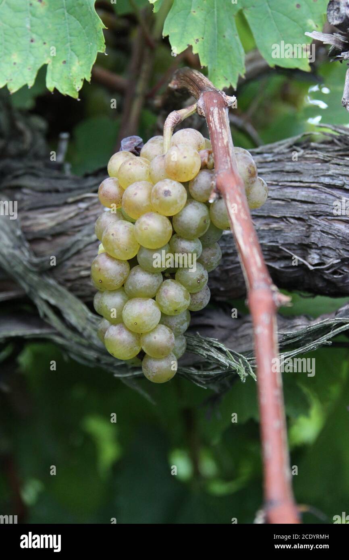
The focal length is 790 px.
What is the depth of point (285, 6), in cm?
39.7
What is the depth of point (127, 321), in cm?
33.5
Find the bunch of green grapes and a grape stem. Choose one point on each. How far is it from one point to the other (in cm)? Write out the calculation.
Bunch of green grapes: pixel (160, 247), depth ~ 33.1 cm
Grape stem: pixel (256, 296), depth ~ 25.8 cm
Difference across the image ~ 3.7 cm
Depth difference = 33.1 - 25.8 = 7.3 cm
Straight-line distance = sqrt(difference across the image**2 + depth difference**2) = sqrt(3.7**2 + 7.3**2) = 8.2 cm
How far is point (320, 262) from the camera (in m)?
0.39
